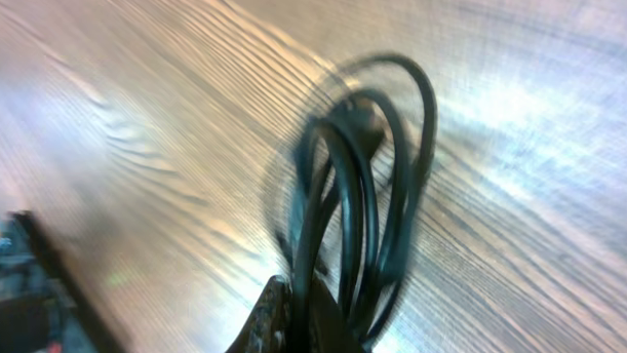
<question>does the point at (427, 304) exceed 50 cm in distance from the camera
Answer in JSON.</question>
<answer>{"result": false}</answer>
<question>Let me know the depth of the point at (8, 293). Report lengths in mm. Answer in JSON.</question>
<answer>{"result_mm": 391}</answer>
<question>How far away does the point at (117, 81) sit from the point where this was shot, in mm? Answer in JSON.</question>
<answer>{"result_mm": 361}</answer>
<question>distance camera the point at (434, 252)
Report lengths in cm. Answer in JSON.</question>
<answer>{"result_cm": 22.8}</answer>
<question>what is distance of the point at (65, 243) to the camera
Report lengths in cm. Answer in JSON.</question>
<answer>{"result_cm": 40.8}</answer>
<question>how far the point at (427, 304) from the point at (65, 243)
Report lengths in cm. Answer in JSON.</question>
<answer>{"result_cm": 42.9}</answer>
